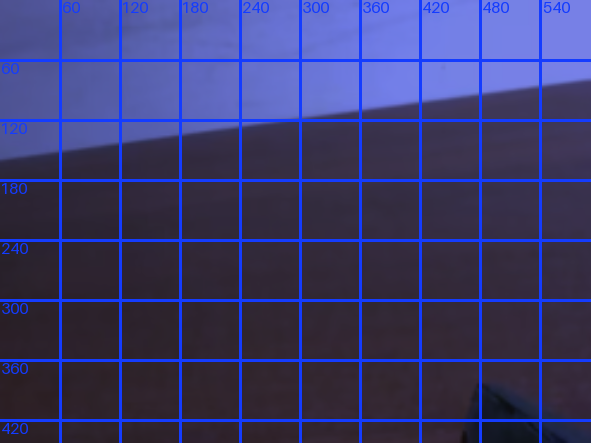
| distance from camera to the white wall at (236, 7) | 557 millimetres. |
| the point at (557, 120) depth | 558 millimetres. |
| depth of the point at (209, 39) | 571 millimetres. |
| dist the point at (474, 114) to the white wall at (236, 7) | 242 millimetres. |
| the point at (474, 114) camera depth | 587 millimetres. |
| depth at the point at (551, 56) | 605 millimetres. |
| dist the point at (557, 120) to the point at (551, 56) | 84 millimetres. |
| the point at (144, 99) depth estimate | 599 millimetres. |
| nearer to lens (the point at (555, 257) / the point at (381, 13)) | The point at (555, 257). |
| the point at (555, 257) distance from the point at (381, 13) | 285 millimetres. |
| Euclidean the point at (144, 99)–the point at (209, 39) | 94 millimetres. |
